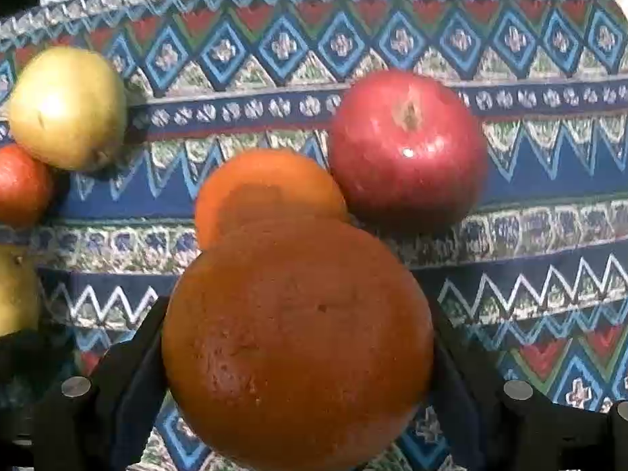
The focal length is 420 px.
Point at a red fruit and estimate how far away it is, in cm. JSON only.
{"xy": [16, 183], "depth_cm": 18.2}
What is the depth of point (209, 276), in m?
0.09
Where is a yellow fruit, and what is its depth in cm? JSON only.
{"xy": [69, 98], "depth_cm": 17.4}
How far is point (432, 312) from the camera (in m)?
0.10
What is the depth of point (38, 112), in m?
0.17
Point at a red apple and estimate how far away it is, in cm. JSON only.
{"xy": [406, 143], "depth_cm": 15.0}
